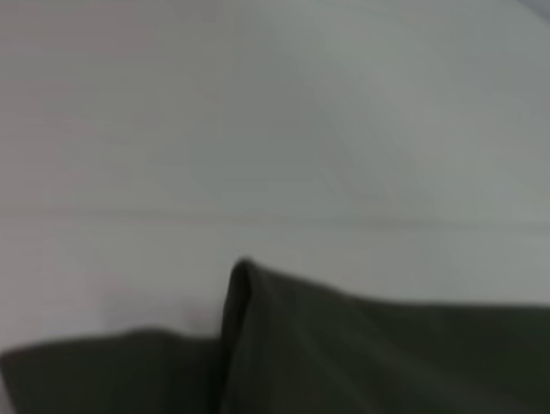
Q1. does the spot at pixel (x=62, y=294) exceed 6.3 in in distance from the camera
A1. Yep.

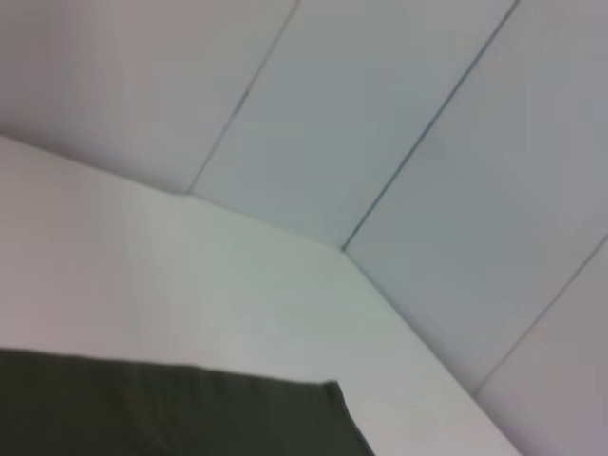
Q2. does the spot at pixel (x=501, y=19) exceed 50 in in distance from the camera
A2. Nope.

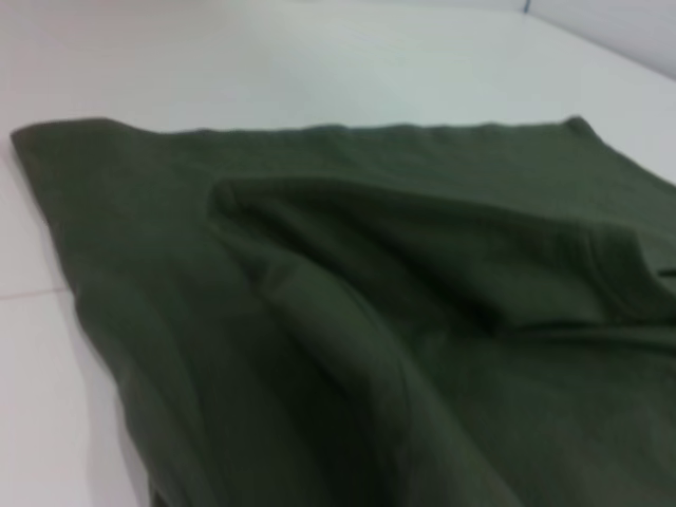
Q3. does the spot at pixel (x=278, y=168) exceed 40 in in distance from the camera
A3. Nope.

